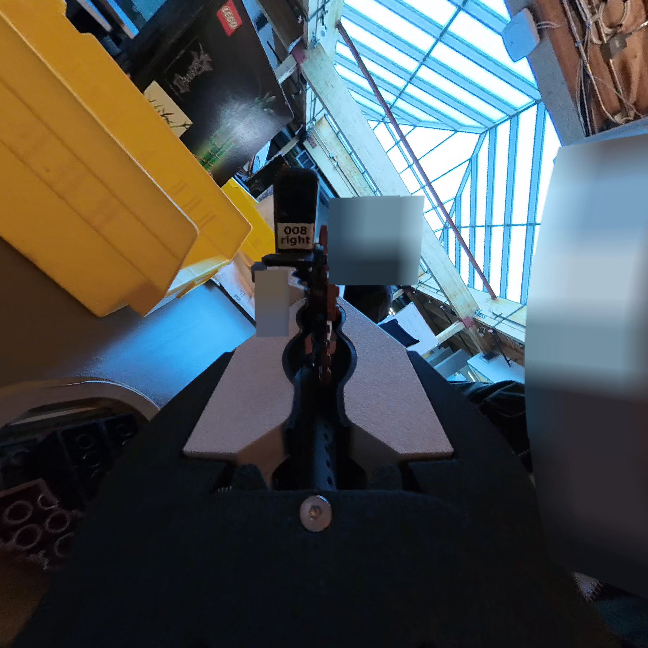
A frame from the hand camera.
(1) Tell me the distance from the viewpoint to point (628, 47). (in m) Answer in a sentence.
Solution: From where the picture was taken, point (628, 47) is about 1.83 m away.
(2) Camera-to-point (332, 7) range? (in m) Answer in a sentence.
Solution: From the look of it, point (332, 7) is 4.33 m from the camera.
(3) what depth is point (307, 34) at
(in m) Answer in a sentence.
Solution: From where the picture was taken, point (307, 34) is about 4.57 m away.
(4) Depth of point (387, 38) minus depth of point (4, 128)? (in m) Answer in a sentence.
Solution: Behind point (4, 128), at a greater camera distance, sits point (387, 38), by 4.82 m.
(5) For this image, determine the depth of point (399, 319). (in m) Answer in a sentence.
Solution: The image puts point (399, 319) at a depth of 3.76 m.
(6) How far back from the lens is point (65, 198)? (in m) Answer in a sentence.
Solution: From where the picture was taken, point (65, 198) is about 0.16 m away.
